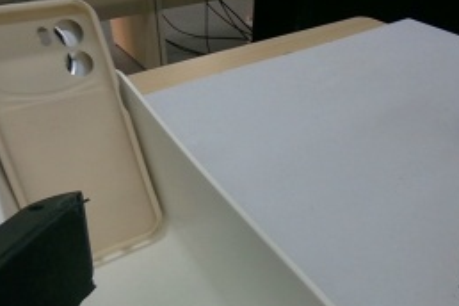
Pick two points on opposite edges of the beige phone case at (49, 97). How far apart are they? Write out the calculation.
Actual size ≈ 17.2 cm
Endpoints: (16, 4), (106, 257)
Apparent size = √((106 − 16)² + (257 − 4)²) = 269 px
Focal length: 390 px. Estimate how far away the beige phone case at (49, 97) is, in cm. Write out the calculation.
Depth = focal length × actual size ÷ apparent size = 390 × 17.2 ÷ 269 = 24.9 cm
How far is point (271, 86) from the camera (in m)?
0.468
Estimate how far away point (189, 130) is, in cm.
38.9
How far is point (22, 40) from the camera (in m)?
0.243
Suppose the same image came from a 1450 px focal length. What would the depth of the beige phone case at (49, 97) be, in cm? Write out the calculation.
Depth = focal length × actual size ÷ apparent size = 1450 × 17.2 ÷ 269 = 92.7 cm
